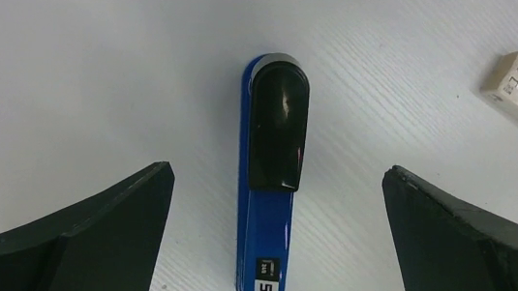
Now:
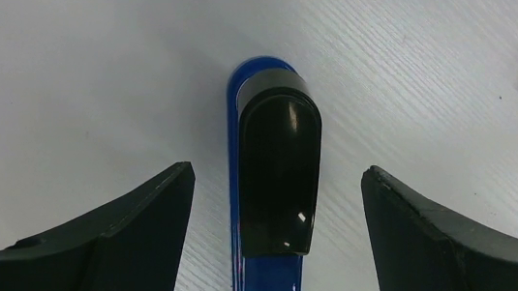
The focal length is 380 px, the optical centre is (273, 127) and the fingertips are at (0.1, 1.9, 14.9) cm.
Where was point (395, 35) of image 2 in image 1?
[373, 43]
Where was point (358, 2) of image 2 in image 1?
[345, 17]
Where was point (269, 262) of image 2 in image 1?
[265, 195]
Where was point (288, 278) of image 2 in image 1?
[281, 212]
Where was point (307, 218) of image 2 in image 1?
[296, 154]
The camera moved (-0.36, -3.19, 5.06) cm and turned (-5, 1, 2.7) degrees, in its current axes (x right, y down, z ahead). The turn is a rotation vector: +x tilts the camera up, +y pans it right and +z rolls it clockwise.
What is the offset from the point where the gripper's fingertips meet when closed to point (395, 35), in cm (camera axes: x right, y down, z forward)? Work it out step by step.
Match in image 1: (373, 43)
Lens distortion: small
With the camera's turn undone = (373, 43) rotated by (5, -1, -2.7) degrees = (363, 3)
Parallax in x = 363 - 395 = -32 px
Pixels from centre = 363 - 273 = 90 px
Depth = (focal length * move right - pixels from centre * move ahead) / parallax = (380 * (-0.36) - 90 * 5.06) / (-32) = (-136.8 - 455.4) / (-32) = -592.2 / (-32) = 18.5 cm
Right of the camera = (x - centre x) * depth / focal length = (395 - 273) * 18.5 / 380 = 5.9 cm
Down from the camera = (y - centre y) * depth / focal length = (35 - 127) * 18.5 / 380 = -4.5 cm
Offset = (right, down, depth) - fingertips = (5.9, -4.5, 18.5) - (0.1, 1.9, 14.9) = (5.8, -6.4, 3.6) cm
Would the fingertips close on that exact spot? no
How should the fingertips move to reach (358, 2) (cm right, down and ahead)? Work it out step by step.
Match in image 1: (345, 17)
Lens distortion: small
With the camera's turn undone = (345, 17) rotated by (5, -1, -2.7) degrees = (334, -23)
Parallax in y = -23 - 2 = -25 px
Pixels from centre = -23 - 127 = -150 px
Depth = (focal length * move down - pixels from centre * move ahead) / parallax = (380 * (-3.19) - (-150) * 5.06) / (-25) = (-1212.2 - (-759)) / (-25) = -453.2 / (-25) = 18.1 cm
Right of the camera = (x - centre x) * depth / focal length = (358 - 273) * 18.1 / 380 = 4.0 cm
Down from the camera = (y - centre y) * depth / focal length = (2 - 127) * 18.1 / 380 = -6.0 cm
Offset = (right, down, depth) - fingertips = (4.0, -6.0, 18.1) - (0.1, 1.9, 14.9) = (3.9, -7.9, 3.2) cm
Would the fingertips close on that exact spot? no
